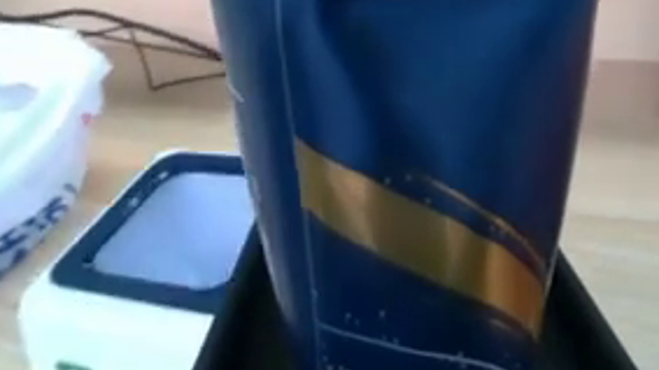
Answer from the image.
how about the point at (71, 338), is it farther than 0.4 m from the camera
No.
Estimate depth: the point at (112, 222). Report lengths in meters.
0.303 m.
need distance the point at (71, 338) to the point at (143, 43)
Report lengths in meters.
0.505 m.
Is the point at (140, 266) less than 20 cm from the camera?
No.
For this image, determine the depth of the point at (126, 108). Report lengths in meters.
0.612 m.
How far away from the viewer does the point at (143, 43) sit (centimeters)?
72.7 cm.
